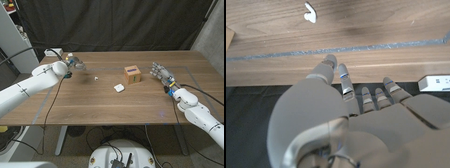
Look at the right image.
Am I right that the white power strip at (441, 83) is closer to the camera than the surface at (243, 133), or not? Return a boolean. true
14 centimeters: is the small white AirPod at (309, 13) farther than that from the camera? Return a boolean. true
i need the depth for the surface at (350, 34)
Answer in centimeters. 24.8 centimeters
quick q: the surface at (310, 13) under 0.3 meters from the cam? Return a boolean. true
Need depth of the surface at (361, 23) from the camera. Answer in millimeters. 218 millimeters
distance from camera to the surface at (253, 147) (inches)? 22.8 inches
